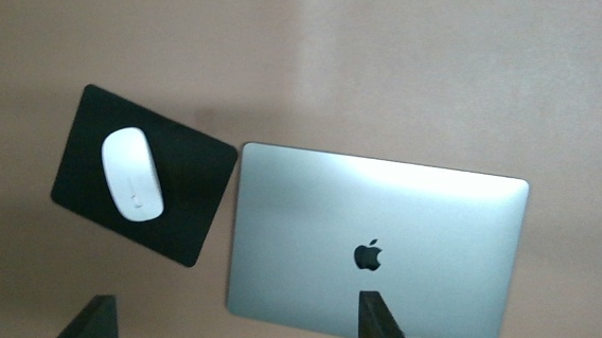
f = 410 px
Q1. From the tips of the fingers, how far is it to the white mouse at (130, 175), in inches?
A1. 13.5 inches

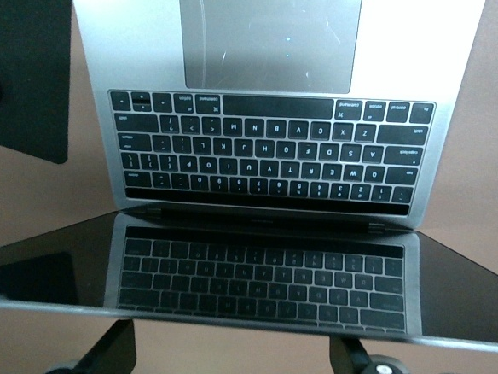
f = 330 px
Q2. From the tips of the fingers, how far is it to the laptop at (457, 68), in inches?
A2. 9.7 inches

